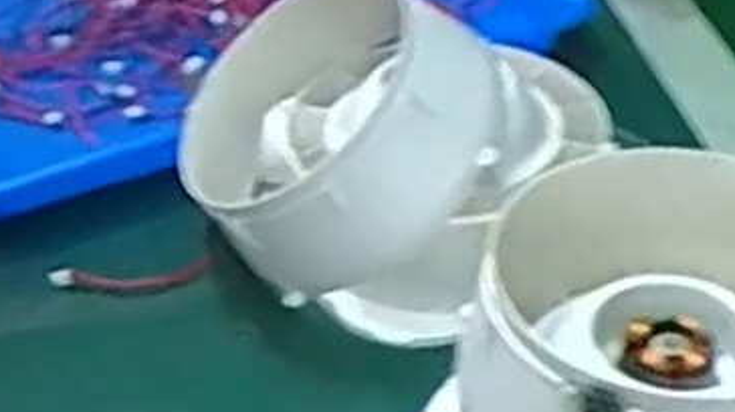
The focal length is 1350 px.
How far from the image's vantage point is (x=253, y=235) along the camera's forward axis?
501 millimetres

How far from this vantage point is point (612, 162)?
435 mm

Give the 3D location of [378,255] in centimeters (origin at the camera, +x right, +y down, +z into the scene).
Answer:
(0.4, 1.8, 49.8)

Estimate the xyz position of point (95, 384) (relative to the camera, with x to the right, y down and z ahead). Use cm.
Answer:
(-10.2, 6.7, 50.5)

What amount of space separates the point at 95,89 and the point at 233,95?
113mm

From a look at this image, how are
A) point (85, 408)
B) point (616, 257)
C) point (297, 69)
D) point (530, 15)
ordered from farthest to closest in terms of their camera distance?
point (530, 15) > point (297, 69) > point (85, 408) > point (616, 257)

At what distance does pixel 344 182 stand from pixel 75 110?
0.690 feet

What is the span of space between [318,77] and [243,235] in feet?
0.29

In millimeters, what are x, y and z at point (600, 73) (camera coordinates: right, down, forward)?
(115, -65, 665)

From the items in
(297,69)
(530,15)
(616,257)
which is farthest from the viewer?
(530,15)

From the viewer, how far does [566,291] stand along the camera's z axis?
0.46m

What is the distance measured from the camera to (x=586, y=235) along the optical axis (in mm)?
446

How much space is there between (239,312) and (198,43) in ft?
0.70

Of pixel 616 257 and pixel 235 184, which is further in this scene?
pixel 235 184

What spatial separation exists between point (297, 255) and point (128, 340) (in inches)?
3.04

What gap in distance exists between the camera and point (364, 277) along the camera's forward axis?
0.51 metres

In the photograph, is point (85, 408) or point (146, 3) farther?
point (146, 3)

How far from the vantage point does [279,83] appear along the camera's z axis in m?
0.56

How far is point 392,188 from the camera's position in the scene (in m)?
0.48

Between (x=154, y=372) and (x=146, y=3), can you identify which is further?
(x=146, y=3)

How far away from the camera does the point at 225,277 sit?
21.51 inches

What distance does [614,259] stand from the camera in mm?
451

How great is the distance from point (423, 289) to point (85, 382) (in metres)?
0.13
